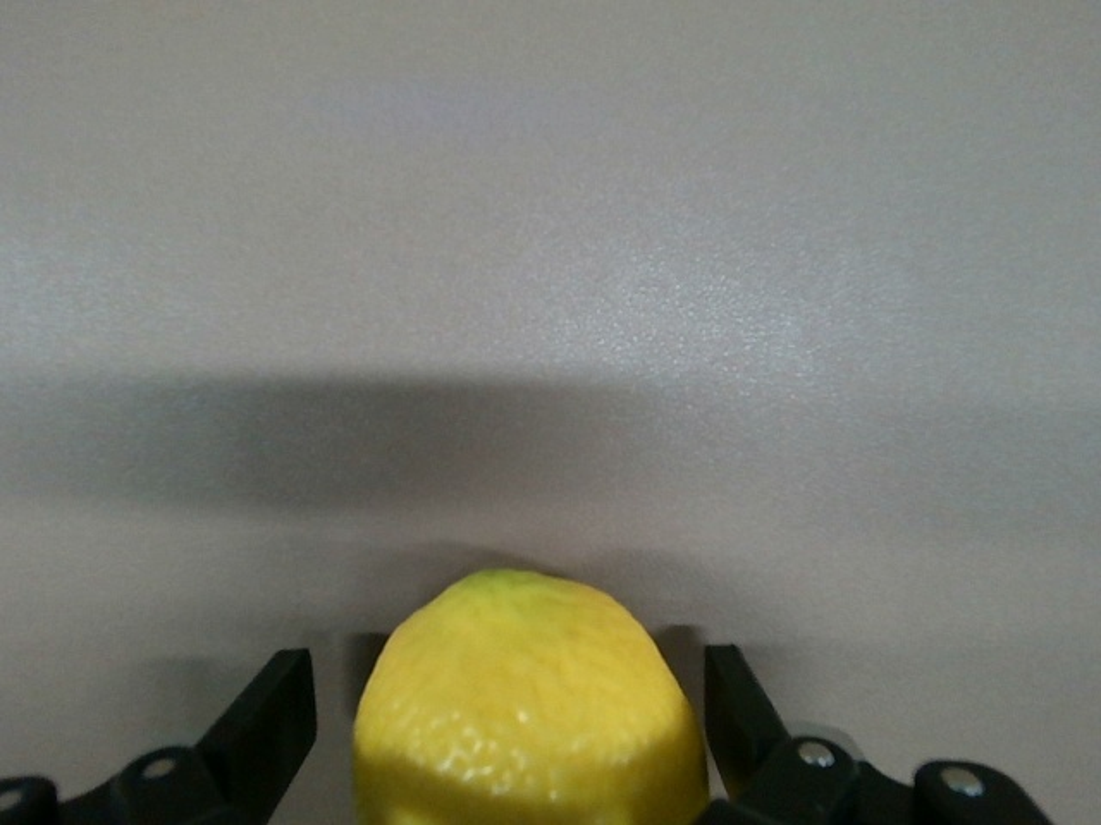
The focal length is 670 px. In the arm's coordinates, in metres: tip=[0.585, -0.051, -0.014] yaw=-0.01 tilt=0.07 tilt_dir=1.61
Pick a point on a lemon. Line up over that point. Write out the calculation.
Lemon: pixel (530, 702)
Where the gripper would land: (510, 657)
Error right in the picture ≈ 0.006 m
Error up in the picture ≈ 0.013 m, after correcting for the viewing angle (in raw pixels, the point is below the landing spot)
Picture right, in the arm's axes = (cos(yaw), sin(yaw)) = (cos(-0.01), sin(-0.01)) = (1.000, -0.010)
Picture up, in the arm's axes = (-sin(yaw), cos(yaw)) = (0.010, 1.000)
Move = error right × picture right + error up × picture up = 0.006 × (1.000, -0.010) + 0.013 × (0.010, 1.000) = (0.006, 0.013) m
Target = tip + move = (0.585, -0.051) + (0.006, 0.013) = (0.591, -0.038) m
Distance to move = √(0.006² + 0.013²) = 0.014 m
Lined up before the move (within 0.02 m)? 0.014 < 0.02, so yes
